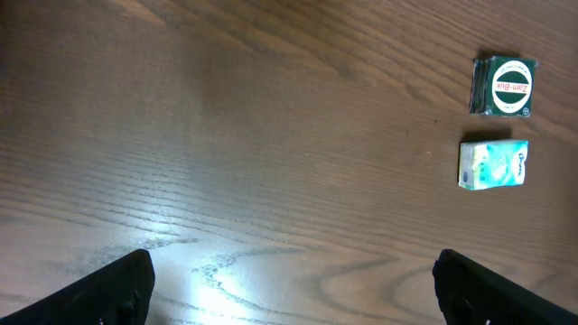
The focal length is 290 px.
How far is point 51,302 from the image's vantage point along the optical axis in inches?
2.53

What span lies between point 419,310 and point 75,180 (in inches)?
15.72

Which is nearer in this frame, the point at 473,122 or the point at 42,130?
the point at 42,130

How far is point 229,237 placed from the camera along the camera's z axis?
0.938ft

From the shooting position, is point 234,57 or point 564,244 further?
point 564,244

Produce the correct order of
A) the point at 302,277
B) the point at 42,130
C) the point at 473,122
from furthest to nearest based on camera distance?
the point at 473,122 → the point at 302,277 → the point at 42,130

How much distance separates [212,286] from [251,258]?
0.151ft

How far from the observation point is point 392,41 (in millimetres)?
302

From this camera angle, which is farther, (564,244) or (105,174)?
(564,244)

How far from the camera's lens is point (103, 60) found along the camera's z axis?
0.777ft

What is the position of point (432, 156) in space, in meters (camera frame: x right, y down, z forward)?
(0.162, -0.008, 0.336)

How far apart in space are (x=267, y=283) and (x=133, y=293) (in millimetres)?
234

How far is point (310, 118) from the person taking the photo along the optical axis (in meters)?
0.29

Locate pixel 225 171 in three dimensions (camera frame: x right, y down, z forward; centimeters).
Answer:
(-6.2, 0.7, 27.6)

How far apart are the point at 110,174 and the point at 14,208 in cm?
7.5

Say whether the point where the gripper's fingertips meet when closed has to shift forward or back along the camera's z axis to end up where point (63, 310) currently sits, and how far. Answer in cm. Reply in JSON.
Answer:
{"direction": "back", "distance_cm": 3.2}

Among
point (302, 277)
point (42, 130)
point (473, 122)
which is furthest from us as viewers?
point (473, 122)

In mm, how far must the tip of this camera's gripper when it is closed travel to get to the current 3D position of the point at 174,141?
201

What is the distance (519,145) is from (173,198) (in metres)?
0.38

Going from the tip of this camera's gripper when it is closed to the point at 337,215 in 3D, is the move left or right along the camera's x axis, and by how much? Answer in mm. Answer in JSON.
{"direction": "right", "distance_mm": 51}

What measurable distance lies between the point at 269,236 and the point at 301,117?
12.3 cm

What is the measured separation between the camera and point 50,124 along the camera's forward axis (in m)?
0.23

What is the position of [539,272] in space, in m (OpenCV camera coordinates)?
(0.354, 0.155, 0.413)

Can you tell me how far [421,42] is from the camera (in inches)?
12.26

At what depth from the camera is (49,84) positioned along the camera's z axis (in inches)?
9.03

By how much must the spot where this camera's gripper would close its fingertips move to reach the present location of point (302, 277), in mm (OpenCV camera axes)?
(14, 89, 218)

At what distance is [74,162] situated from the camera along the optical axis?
242 millimetres
